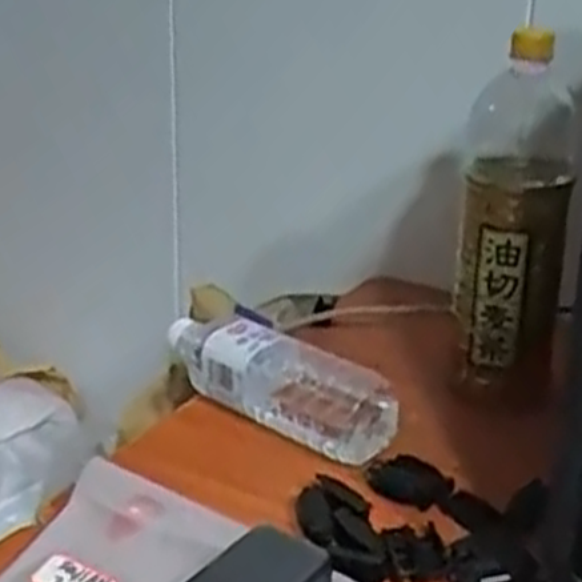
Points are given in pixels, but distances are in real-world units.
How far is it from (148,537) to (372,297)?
1.174 ft

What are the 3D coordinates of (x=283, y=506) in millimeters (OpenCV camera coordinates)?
(-5, 142, 679)

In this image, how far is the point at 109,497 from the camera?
0.642 metres

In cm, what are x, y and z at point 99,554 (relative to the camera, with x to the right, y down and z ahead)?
(-11.4, 15.7, 61.2)

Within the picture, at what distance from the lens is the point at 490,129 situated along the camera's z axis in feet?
2.466

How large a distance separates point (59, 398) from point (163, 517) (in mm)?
657

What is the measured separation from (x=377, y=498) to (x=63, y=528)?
0.202 meters

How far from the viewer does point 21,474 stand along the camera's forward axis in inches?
46.00

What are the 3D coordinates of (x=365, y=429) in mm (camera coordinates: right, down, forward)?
(52, 96, 719)

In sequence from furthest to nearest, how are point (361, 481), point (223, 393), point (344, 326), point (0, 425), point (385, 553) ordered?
point (0, 425), point (344, 326), point (223, 393), point (361, 481), point (385, 553)

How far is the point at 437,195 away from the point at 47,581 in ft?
1.835

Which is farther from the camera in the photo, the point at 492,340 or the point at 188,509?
the point at 492,340

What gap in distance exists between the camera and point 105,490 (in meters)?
0.648

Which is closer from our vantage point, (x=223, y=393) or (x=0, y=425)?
(x=223, y=393)

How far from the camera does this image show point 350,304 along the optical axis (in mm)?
917

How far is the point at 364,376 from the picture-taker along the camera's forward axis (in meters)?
0.731

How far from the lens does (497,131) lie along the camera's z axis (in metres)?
0.753

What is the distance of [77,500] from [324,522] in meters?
0.156

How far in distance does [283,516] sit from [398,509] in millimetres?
75

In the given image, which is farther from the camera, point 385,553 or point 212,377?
point 212,377

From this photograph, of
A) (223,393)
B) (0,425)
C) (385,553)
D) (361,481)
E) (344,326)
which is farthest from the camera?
(0,425)

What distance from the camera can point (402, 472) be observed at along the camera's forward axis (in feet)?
2.342

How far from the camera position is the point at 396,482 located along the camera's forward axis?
2.321ft
